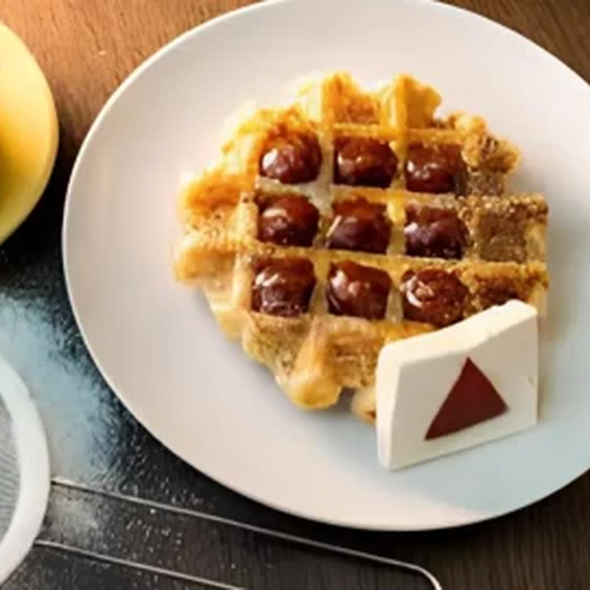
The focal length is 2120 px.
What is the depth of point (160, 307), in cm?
66.9
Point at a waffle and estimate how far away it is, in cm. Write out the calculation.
Pixel: (355, 230)
Opposite edges: (175, 274), (538, 195)
Size in the image = sqrt((538 - 175)^2 + (274 - 195)^2) = 371 px
Real size ≈ 11.5 cm
Distance = focal length * real size / size in the image = 2120 * 11.5 / 371 = 65.7 cm
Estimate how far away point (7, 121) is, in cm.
71.0
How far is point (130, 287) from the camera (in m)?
0.67
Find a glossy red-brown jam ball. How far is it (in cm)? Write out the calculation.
Pixel: (289, 221)
Opposite edges: (258, 223), (317, 219)
Size in the image = sqrt((317 - 258)^2 + (223 - 219)^2) = 59 px
Real size ≈ 1.8 cm
Distance = focal length * real size / size in the image = 2120 * 1.8 / 59 = 64.7 cm
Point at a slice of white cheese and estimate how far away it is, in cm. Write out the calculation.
Pixel: (438, 376)
Opposite edges: (379, 433), (536, 331)
Size in the image = sqrt((536 - 379)^2 + (433 - 331)^2) = 187 px
Real size ≈ 5.6 cm
Distance = focal length * real size / size in the image = 2120 * 5.6 / 187 = 63.5 cm
